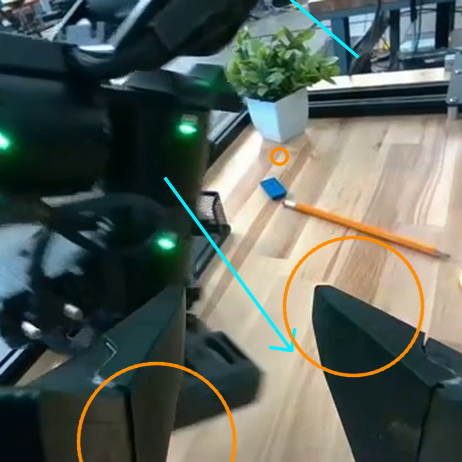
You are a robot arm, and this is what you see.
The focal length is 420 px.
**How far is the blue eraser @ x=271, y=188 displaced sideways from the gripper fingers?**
right by 5.2 centimetres

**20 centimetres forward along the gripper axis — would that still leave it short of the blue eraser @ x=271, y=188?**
yes

